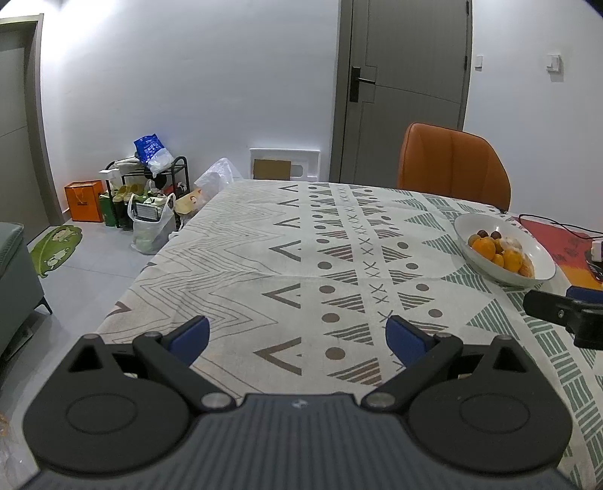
Of the pair point 512,161 and point 139,84, the one farther out is point 139,84.
Comparing point 227,117 with point 144,406, the nearer to the camera is point 144,406.
Checking point 331,168 against point 247,241, the one with less depth is point 247,241.
The estimated depth of point 231,132 from the camera is 5.6 ft.
Taking depth into account, point 144,406 and point 331,168 are 6.1 ft apart.
